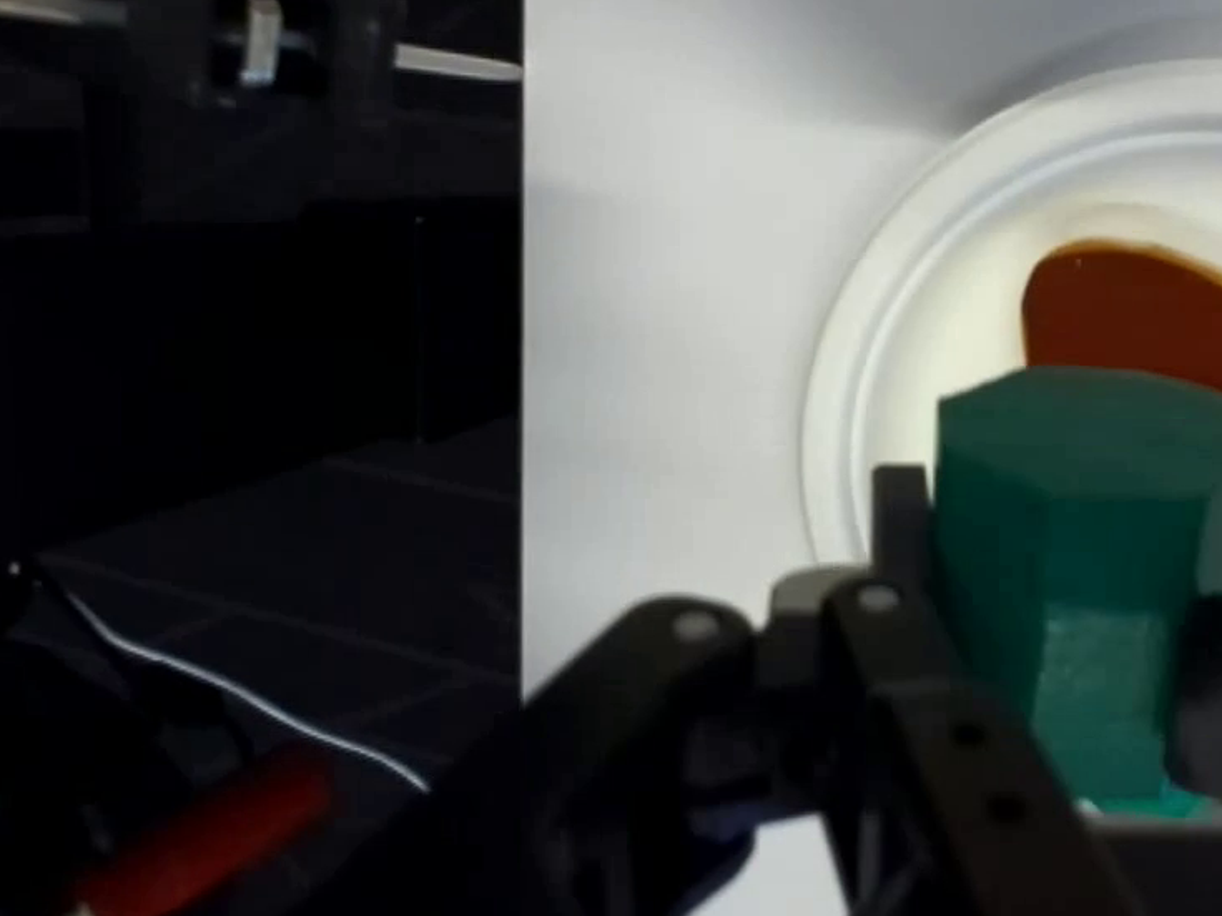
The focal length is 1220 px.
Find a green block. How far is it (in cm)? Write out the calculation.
Position in the image: (1099, 466)
Endpoints: (937, 573), (1213, 593)
Size in pixels = √((1213 - 937)² + (593 - 573)²) = 277 px
True size ≈ 3.0 cm
Distance from the camera = focal length · true size / size in pixels = 1220 · 3.0 / 277 = 13.2 cm
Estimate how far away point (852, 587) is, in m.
0.13
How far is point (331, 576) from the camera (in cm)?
128.0
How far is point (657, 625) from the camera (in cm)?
12.0
